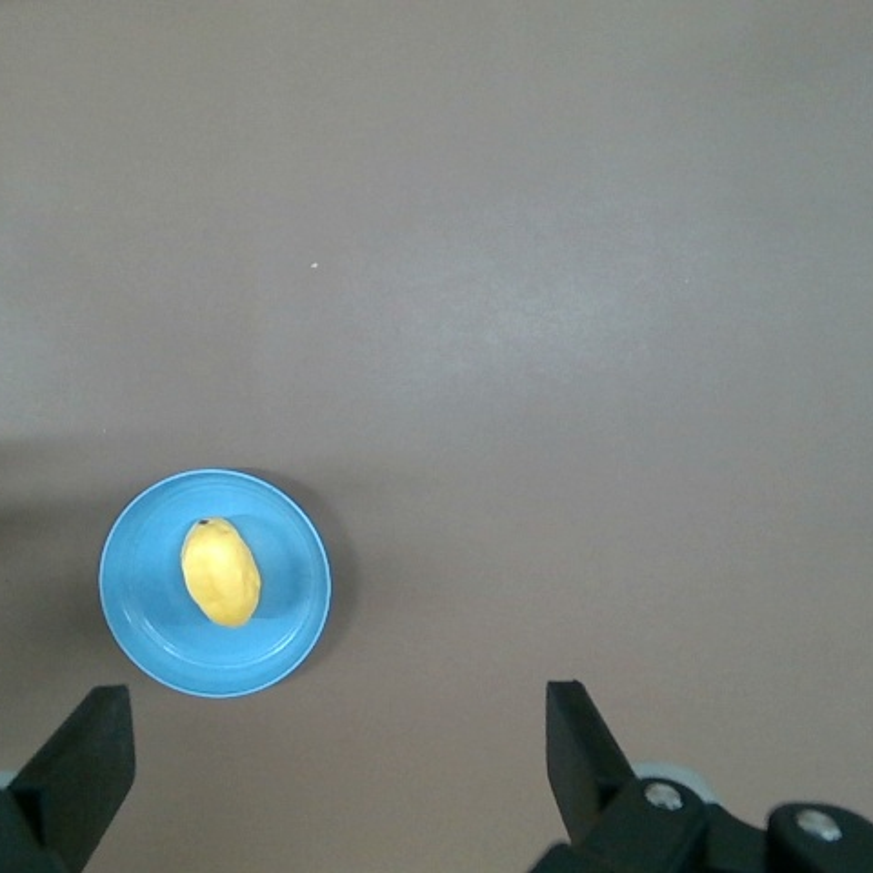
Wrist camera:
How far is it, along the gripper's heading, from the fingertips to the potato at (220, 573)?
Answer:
That'd be 14.8 in.
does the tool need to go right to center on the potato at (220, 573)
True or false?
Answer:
false
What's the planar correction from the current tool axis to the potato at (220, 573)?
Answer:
Shift 4.5 in to the left and 3.5 in down.
